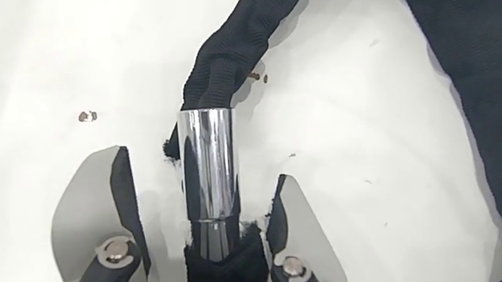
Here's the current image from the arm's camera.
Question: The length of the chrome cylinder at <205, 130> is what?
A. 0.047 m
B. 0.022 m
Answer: A.

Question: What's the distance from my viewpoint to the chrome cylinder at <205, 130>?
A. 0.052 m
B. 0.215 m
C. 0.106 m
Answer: C.

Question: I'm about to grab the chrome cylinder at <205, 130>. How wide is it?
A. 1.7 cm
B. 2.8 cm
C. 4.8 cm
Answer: A.

